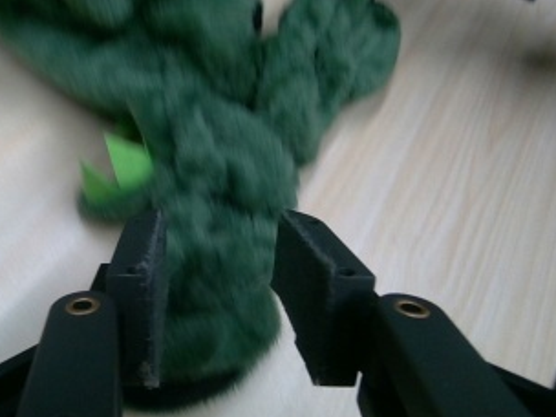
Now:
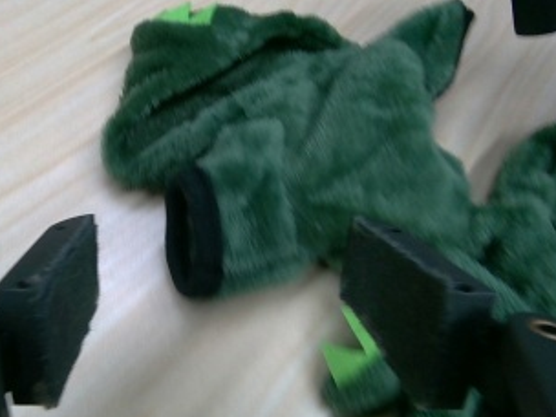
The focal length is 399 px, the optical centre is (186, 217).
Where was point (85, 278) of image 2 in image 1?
on the gripper
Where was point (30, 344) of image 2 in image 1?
on the gripper
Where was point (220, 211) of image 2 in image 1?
moved
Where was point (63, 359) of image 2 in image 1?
on the gripper
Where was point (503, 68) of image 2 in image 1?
out of view
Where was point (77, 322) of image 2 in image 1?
on the gripper
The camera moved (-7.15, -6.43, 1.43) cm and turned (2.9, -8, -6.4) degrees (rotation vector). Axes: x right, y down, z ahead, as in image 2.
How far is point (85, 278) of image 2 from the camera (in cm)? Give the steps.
Match in image 1: it moves with the camera, so can't triangulate
Depth ≈ 9.1 cm
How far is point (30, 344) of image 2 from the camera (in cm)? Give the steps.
Match in image 1: it moves with the camera, so can't triangulate
Depth ≈ 6.9 cm
